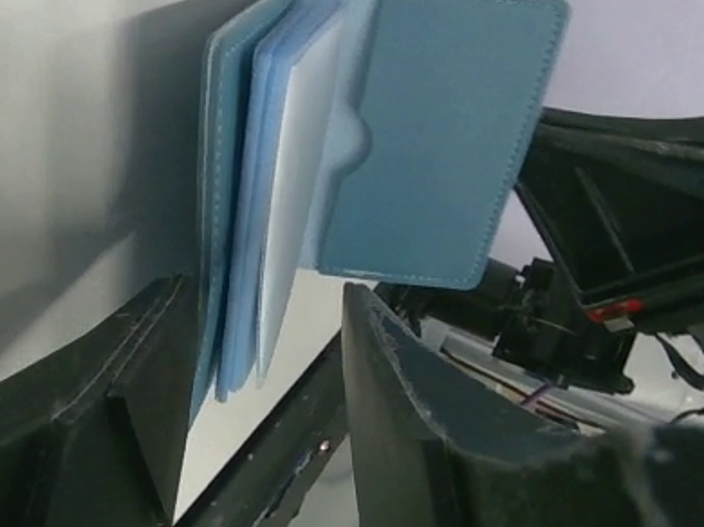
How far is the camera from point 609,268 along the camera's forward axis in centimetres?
29.1

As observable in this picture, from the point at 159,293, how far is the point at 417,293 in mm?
420

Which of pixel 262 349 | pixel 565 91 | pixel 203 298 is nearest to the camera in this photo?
pixel 203 298

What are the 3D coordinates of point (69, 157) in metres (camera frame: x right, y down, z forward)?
(-0.054, -0.020, 0.130)

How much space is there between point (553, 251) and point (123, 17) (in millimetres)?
213

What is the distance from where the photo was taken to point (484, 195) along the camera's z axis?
0.23 meters

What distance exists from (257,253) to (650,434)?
0.418 feet

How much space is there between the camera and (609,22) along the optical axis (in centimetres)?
71.0

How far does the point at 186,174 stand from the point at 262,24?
4.5 cm

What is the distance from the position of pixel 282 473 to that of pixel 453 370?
1.030 ft

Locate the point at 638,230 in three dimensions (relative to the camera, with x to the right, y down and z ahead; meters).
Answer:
(0.109, -0.013, 0.280)

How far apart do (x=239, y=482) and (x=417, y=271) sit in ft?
0.49

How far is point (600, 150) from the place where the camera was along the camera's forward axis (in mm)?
265

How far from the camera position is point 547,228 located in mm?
291

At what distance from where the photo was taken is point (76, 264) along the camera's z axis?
0.15 metres

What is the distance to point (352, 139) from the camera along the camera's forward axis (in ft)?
0.72

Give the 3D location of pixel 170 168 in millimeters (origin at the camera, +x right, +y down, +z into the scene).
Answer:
(-43, -23, 165)

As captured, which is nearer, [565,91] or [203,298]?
[203,298]

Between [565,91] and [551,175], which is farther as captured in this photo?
[565,91]

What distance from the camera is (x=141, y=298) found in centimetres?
12.5

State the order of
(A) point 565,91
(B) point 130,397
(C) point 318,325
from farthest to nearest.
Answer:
(A) point 565,91, (C) point 318,325, (B) point 130,397

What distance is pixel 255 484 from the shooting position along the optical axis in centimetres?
35.1

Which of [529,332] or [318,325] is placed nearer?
[318,325]
